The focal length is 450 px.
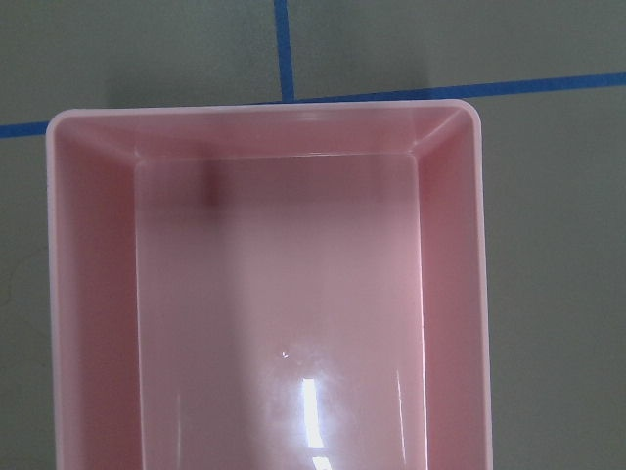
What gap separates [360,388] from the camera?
1.167 feet

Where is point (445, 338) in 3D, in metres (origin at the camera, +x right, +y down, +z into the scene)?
(0.092, 0.073, 0.316)

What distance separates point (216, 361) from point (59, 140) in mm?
194

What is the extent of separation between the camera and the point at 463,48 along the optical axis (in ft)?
1.19

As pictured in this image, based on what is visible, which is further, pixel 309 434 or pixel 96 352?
pixel 309 434

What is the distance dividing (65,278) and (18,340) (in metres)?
0.14

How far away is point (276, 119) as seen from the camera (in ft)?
0.90

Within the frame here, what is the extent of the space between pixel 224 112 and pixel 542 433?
344 millimetres

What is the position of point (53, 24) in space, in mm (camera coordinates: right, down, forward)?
(-207, -165, 357)

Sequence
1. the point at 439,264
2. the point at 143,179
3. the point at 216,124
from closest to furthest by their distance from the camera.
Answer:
the point at 216,124
the point at 439,264
the point at 143,179

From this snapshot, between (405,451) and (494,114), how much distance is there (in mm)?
278

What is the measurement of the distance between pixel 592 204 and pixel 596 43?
0.13m

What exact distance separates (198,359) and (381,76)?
267mm

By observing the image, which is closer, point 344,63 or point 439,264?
point 439,264

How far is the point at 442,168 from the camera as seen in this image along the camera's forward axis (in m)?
0.31

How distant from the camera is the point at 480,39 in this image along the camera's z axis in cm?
36.2

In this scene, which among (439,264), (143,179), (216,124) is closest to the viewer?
(216,124)

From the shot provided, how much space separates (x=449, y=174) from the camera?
0.30m

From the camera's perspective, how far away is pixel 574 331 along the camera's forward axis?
1.191 feet

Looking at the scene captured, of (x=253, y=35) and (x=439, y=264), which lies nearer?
(x=439, y=264)

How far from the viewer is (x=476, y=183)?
10.21 inches

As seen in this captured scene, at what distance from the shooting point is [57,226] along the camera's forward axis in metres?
0.26

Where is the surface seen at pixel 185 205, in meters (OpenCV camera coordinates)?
(-0.101, -0.022, 0.355)
